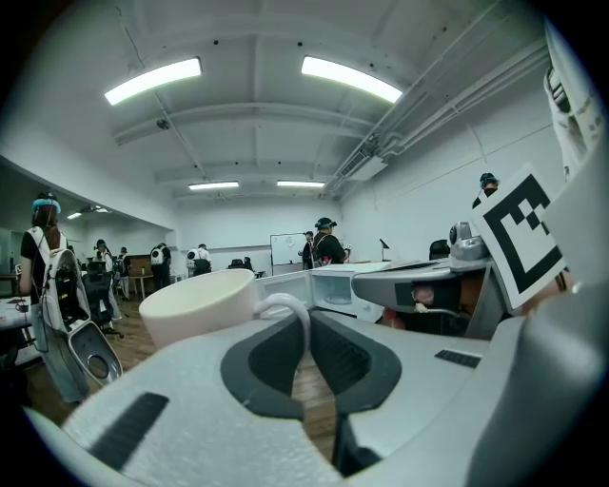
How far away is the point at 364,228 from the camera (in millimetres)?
3984

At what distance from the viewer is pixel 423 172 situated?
208.7 cm

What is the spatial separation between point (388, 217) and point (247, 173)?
3601 millimetres

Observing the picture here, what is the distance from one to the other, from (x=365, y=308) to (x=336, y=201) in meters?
4.989

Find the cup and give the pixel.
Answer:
(200,304)

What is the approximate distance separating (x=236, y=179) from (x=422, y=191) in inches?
171.55

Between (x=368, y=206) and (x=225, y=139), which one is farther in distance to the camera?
(x=368, y=206)

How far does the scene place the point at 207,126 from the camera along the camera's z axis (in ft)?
6.287

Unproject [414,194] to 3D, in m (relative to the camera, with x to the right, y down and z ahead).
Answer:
(2.166, -0.939, 2.378)

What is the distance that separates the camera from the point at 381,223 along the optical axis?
11.056ft

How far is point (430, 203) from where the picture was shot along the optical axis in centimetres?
207.6

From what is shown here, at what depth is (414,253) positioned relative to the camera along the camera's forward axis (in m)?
2.509

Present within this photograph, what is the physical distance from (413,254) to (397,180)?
1642mm

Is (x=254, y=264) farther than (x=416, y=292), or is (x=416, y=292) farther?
(x=254, y=264)

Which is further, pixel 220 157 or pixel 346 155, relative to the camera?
pixel 346 155

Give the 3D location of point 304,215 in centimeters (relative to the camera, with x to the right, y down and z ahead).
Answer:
(0.9, -90.0, 483.7)

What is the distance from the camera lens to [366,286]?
0.144 m

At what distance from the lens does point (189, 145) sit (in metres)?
2.146
